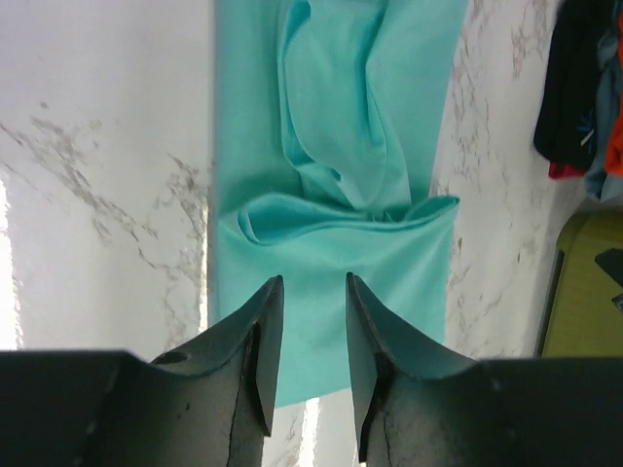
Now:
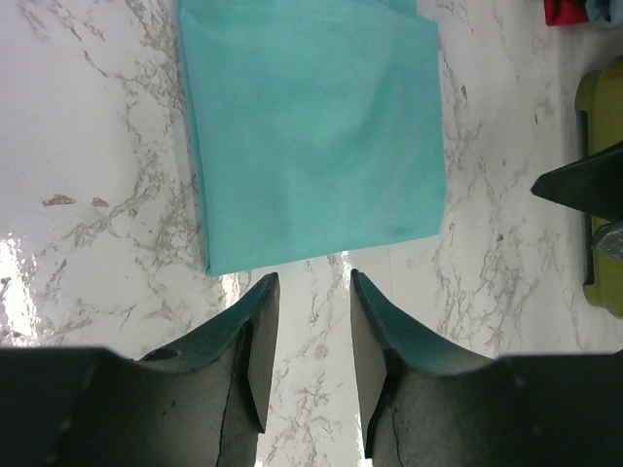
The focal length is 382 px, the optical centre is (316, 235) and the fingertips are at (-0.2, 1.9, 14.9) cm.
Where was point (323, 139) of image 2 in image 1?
[327, 316]
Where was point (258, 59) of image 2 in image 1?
[280, 260]
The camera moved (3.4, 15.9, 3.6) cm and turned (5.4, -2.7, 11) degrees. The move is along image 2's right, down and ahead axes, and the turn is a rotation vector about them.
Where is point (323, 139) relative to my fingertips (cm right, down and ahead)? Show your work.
In image 1: (327, 316)
Lens distortion: small
With the camera's turn undone = (327, 316) rotated by (-5.4, 2.7, -11) degrees = (365, 349)
Disparity in y = 349 - 139 = 210 px
Pixels from centre = 349 - 235 = 114 px
Depth = (focal length * move down - pixels from centre * move ahead) / disparity = (382 * 15.9 - 114 * 3.6) / 210 = (6073.8 - 410.4) / 210 = 5663.4 / 210 = 27.0 cm
Right of the camera = (x - centre x) * depth / focal length = (323 - 316) * 27.0 / 382 = 0.5 cm
Down from the camera = (y - centre y) * depth / focal length = (139 - 235) * 27.0 / 382 = -6.8 cm
Offset = (right, down, depth) - fingertips = (0.5, -6.8, 27.0) - (-0.2, 1.9, 14.9) = (0.7, -8.7, 12.1) cm
Is that point where the fingertips would close? no
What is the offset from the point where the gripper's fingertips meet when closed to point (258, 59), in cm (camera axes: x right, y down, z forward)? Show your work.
In image 1: (280, 260)
Lens distortion: small
With the camera's turn undone = (280, 260) rotated by (-5.4, 2.7, -11) degrees = (307, 301)
Disparity in y = 301 - 59 = 242 px
Pixels from centre = 301 - 235 = 66 px
Depth = (focal length * move down - pixels from centre * move ahead) / disparity = (382 * 15.9 - 66 * 3.6) / 242 = (6073.8 - 237.6) / 242 = 5836.2 / 242 = 24.1 cm
Right of the camera = (x - centre x) * depth / focal length = (258 - 316) * 24.1 / 382 = -3.7 cm
Down from the camera = (y - centre y) * depth / focal length = (59 - 235) * 24.1 / 382 = -11.1 cm
Offset = (right, down, depth) - fingertips = (-3.7, -11.1, 24.1) - (-0.2, 1.9, 14.9) = (-3.5, -13.0, 9.2) cm
Is that point where the fingertips would close? no
